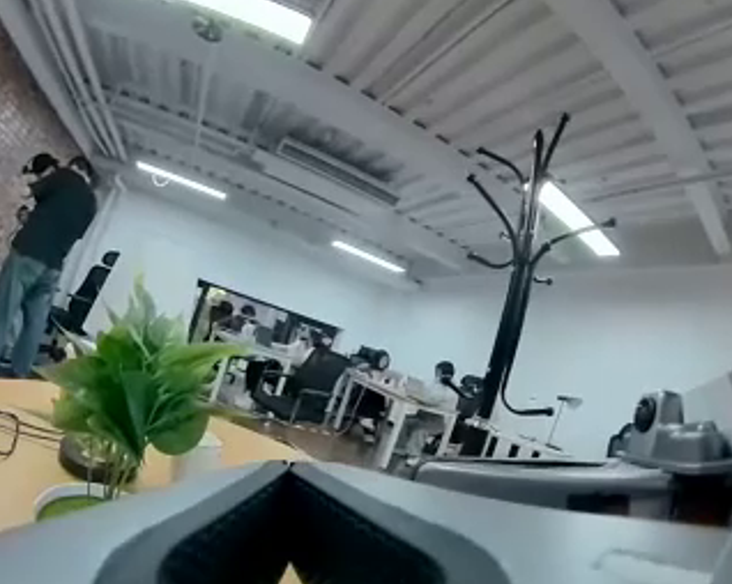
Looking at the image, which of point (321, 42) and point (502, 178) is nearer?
point (321, 42)

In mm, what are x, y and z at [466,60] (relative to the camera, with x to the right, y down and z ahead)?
(741, -1554, 2157)

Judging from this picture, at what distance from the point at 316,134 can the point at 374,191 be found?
874 mm

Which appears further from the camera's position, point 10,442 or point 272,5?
point 272,5

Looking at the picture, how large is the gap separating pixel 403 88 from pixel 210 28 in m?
1.56

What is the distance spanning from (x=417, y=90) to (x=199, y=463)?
289.3 centimetres

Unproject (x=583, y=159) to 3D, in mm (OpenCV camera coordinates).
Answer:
(1885, -1096, 2763)

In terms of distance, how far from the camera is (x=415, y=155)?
9.718 feet

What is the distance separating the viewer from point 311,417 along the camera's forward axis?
278.6 cm

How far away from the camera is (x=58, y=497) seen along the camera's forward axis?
0.699ft

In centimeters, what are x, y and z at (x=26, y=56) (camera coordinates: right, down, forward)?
(-260.8, -198.9, 162.6)

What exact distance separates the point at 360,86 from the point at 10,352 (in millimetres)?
3452

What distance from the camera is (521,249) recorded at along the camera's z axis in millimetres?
885

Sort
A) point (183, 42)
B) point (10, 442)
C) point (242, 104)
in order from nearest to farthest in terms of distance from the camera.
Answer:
1. point (10, 442)
2. point (183, 42)
3. point (242, 104)

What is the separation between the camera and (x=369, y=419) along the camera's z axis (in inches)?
178.40

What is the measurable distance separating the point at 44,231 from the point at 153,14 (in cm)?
181.1

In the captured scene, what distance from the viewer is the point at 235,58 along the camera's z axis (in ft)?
7.05

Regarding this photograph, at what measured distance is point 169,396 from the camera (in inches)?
8.72

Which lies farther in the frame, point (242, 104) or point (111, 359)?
point (242, 104)

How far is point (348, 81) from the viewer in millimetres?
2616

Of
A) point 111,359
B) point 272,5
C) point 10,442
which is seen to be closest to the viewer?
point 111,359

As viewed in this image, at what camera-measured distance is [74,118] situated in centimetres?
283.1

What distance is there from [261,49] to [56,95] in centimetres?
225.4
